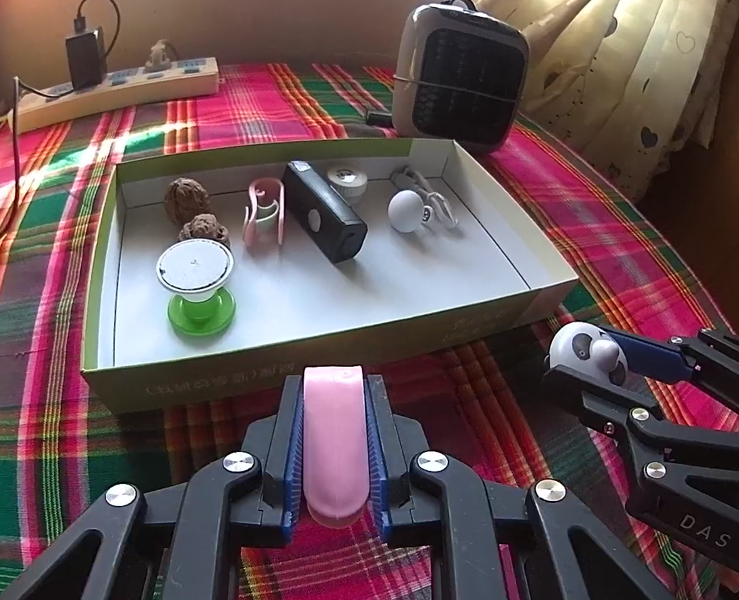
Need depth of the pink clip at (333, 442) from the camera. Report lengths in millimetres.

98

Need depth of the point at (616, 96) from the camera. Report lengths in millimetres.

573

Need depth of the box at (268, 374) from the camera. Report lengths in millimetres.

144

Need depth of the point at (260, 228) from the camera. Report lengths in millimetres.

208

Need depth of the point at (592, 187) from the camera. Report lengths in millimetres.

378

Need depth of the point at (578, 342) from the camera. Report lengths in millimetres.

154

